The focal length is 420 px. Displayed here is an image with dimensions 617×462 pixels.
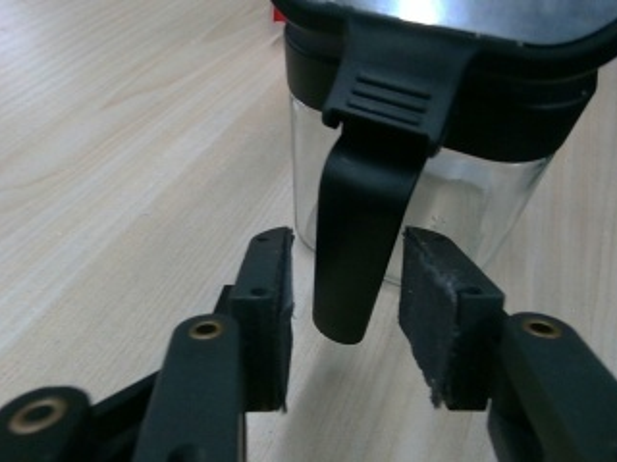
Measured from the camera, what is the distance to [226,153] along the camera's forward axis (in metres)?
0.203

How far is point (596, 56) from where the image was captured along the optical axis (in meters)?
0.071

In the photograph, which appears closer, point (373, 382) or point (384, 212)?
point (384, 212)

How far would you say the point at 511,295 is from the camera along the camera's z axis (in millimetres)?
153

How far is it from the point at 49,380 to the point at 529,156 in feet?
0.498

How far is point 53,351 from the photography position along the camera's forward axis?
0.450 ft

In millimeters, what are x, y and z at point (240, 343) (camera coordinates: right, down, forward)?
(-11, 18, 67)

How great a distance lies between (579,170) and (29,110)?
283 mm

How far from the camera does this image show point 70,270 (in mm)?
158

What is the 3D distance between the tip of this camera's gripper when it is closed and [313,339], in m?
0.044

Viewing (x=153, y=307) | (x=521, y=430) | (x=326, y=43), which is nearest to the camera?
(x=521, y=430)

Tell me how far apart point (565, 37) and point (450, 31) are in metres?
0.019

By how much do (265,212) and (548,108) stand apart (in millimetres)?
116

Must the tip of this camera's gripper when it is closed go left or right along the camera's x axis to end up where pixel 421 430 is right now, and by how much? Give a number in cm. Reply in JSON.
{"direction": "right", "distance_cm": 2.2}

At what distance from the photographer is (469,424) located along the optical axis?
0.410ft

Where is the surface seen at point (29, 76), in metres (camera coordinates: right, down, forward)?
(-0.164, -0.091, 0.245)

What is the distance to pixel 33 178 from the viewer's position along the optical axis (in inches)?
7.45

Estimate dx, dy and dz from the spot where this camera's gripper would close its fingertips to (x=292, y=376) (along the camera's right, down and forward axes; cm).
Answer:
(-1.7, 4.0, 2.1)

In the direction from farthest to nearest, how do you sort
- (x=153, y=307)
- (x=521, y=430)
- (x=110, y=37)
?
(x=110, y=37)
(x=153, y=307)
(x=521, y=430)

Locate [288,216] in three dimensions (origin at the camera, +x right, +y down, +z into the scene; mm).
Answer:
(-8, -6, 177)

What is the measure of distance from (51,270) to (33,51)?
0.186m

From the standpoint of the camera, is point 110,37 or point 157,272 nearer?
point 157,272

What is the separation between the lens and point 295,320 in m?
0.146

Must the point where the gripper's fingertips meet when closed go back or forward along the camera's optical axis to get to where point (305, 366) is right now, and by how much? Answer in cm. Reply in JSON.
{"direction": "forward", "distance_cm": 2.4}

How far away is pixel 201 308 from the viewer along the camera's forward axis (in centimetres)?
14.9

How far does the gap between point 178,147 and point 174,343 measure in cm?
15.7

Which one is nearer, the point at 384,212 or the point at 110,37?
the point at 384,212
